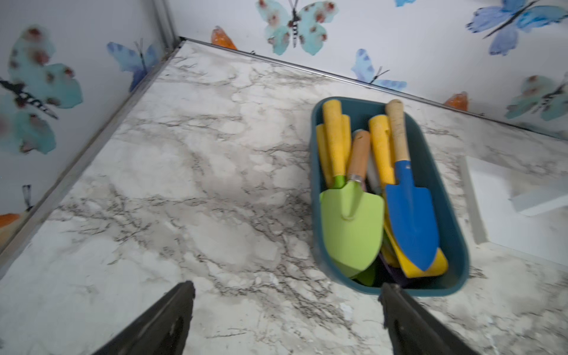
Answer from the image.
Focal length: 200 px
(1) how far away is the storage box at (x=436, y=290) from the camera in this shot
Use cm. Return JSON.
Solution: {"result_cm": 18.7}
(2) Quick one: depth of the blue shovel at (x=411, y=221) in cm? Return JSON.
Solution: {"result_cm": 23.4}
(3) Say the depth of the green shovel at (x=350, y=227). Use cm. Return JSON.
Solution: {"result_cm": 21.9}
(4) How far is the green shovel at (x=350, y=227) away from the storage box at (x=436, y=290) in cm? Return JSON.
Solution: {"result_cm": 9.1}
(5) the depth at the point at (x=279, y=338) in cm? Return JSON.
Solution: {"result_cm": 20.4}
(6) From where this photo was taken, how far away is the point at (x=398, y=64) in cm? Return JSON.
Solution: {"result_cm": 42.7}
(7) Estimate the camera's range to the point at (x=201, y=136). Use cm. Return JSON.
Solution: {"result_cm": 30.7}
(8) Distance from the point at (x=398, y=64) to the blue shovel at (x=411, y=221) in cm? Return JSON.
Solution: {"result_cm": 35.1}
